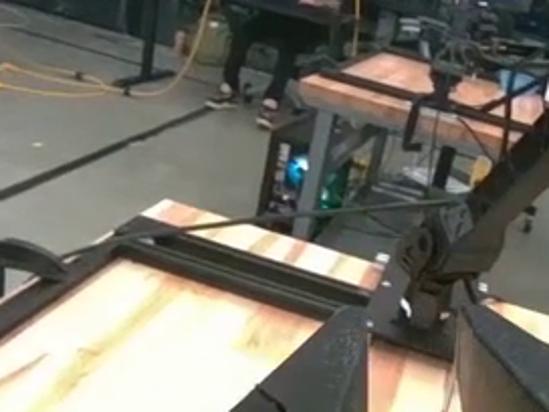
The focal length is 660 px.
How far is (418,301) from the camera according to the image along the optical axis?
719mm

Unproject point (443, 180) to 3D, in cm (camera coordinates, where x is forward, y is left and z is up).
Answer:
(305.9, -81.3, 12.0)

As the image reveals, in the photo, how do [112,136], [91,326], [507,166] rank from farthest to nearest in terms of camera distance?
1. [112,136]
2. [91,326]
3. [507,166]

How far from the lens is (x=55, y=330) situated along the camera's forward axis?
0.669m

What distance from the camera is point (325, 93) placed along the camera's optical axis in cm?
208.0

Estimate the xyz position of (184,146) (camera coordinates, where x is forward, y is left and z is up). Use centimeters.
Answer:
(402.0, 51.5, 35.3)

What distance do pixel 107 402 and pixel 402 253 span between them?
346 millimetres

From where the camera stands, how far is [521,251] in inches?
128.78

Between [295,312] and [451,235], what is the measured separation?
0.694 feet

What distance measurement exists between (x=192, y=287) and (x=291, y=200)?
2.019 m

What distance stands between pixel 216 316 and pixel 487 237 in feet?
1.007

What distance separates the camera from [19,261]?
0.719 metres

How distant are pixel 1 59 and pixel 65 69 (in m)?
0.423

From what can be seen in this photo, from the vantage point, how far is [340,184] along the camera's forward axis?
2.795 metres

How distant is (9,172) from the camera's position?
3250mm

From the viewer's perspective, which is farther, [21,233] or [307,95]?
[21,233]

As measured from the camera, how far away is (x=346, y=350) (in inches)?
3.32

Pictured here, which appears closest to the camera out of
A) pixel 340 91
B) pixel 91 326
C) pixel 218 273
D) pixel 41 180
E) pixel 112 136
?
pixel 91 326

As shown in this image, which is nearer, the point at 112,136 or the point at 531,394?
the point at 531,394

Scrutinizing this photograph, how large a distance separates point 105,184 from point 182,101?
1.751 metres

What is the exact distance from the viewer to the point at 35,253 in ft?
2.357

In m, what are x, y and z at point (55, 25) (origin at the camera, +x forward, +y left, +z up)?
(5.817, 1.811, 1.518)

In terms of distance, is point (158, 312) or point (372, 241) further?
point (372, 241)
